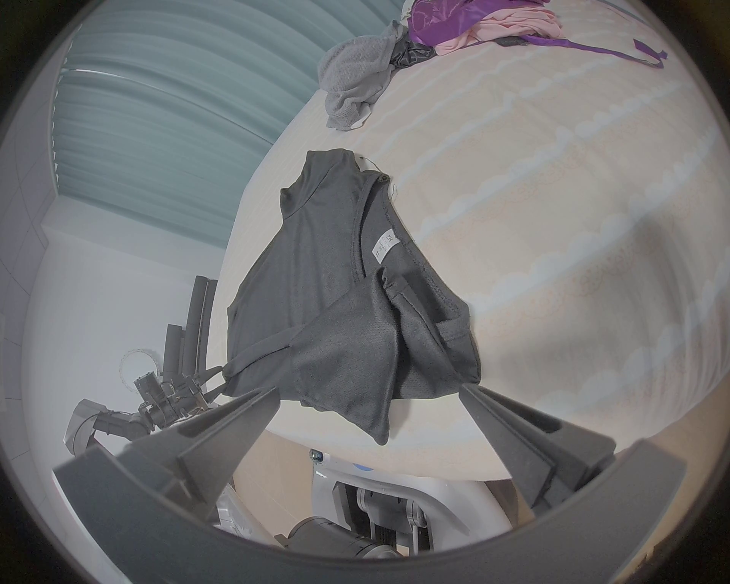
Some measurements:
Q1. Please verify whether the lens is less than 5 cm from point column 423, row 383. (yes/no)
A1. no

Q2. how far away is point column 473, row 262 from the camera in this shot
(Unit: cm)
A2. 13.0 cm

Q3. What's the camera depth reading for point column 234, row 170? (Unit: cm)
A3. 137.3 cm

